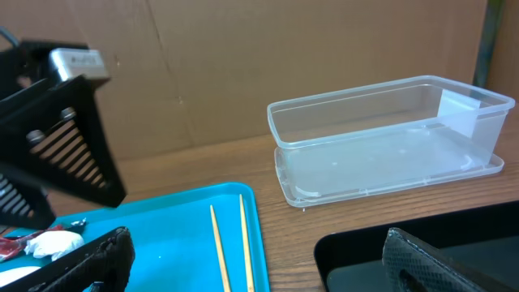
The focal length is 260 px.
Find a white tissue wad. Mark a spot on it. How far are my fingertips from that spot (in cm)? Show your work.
Where the fingertips would meet: pixel (256, 241), depth ≈ 9.5 cm
White tissue wad: pixel (54, 243), depth ≈ 35.0 cm
Ahead = object depth - fingertip depth = 35.0 - 9.5 = 25.5 cm
Right of the fingertips ≈ -27.2 cm
Down from the fingertips ≈ 9.8 cm
Straight-line distance = √(ahead² + right² + down²) = √(25.5² + (-27.2)² + 9.8²) = 38.6 cm
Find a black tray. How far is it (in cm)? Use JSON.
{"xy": [478, 229], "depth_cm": 27.4}
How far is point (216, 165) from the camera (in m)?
0.55
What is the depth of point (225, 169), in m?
0.52
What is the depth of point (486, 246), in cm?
27.1
